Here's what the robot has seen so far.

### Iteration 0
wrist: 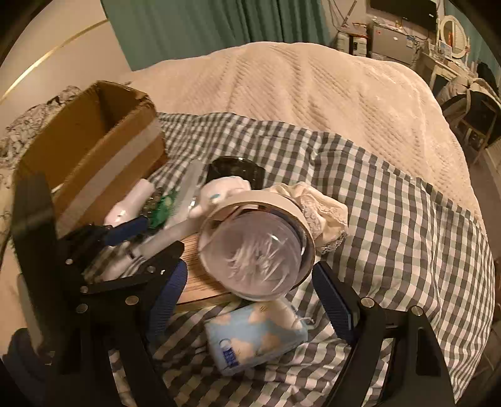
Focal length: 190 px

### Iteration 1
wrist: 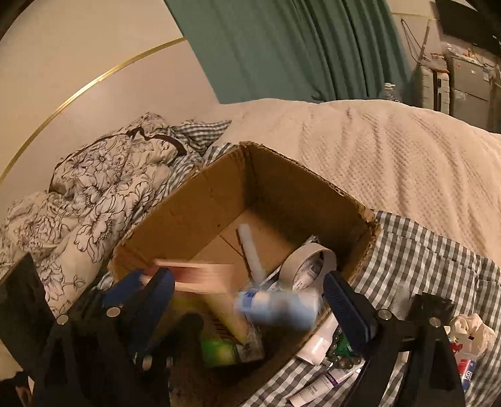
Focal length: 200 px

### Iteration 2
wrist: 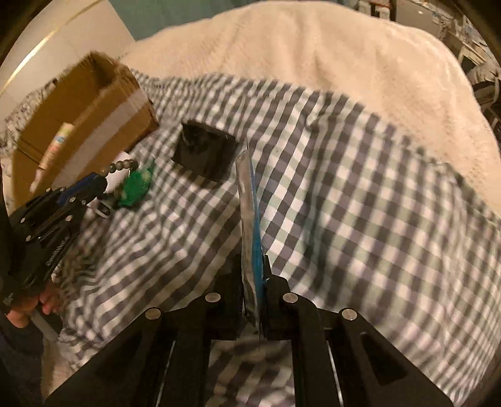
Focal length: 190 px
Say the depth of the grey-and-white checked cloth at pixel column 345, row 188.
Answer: It's roughly 129 millimetres from the lens.
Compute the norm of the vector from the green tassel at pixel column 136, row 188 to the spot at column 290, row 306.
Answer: Approximately 213 millimetres.
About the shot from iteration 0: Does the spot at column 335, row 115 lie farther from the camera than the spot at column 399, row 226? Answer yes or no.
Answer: yes
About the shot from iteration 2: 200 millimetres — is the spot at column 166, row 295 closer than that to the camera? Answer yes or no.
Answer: yes
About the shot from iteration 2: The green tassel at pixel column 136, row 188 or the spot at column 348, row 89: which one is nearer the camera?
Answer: Looks like the spot at column 348, row 89.
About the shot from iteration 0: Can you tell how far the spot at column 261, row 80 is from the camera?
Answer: It's about 335 millimetres away.
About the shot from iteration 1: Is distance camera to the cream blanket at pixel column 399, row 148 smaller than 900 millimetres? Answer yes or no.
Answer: yes
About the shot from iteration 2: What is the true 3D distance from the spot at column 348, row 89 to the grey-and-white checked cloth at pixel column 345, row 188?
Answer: It comes to 137 millimetres.
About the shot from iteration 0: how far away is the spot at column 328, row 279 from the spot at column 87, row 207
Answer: Looks like 279 millimetres.
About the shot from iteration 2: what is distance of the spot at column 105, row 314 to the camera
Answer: I'd say 124 millimetres.
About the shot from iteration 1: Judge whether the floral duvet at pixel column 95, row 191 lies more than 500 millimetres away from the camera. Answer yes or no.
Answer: no
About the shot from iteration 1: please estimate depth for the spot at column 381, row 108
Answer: That's 433 millimetres.
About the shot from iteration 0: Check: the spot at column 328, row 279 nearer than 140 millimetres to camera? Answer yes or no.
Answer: yes
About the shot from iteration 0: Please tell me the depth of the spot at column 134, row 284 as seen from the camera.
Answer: 76 millimetres.
